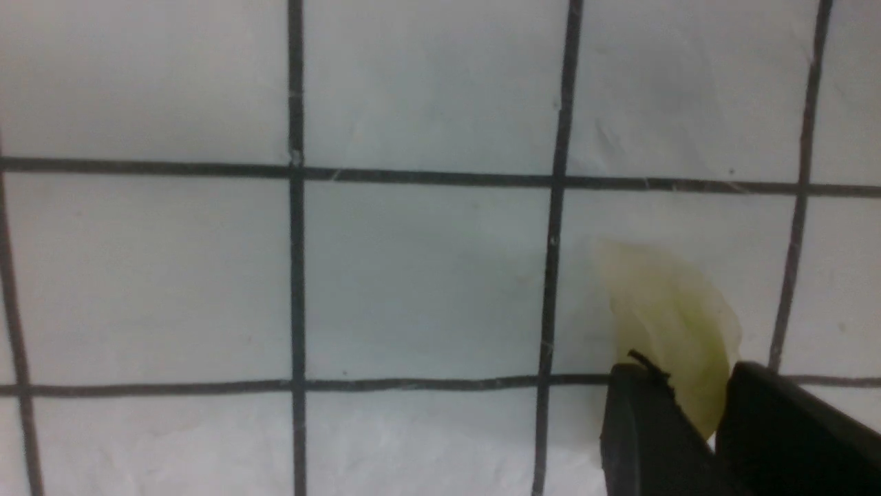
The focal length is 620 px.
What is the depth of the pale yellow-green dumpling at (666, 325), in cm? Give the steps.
Actual size ≈ 1.9 cm
Opposite edges: (642, 353), (707, 280)
Size in pixels = √((707 - 642)² + (353 - 280)²) = 98 px
Distance = focal length · actual size / size in pixels = 620 · 1.9 / 98 = 12.0 cm
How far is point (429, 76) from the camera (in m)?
0.108
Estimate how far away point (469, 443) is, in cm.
12.4
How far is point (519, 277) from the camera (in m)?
0.117
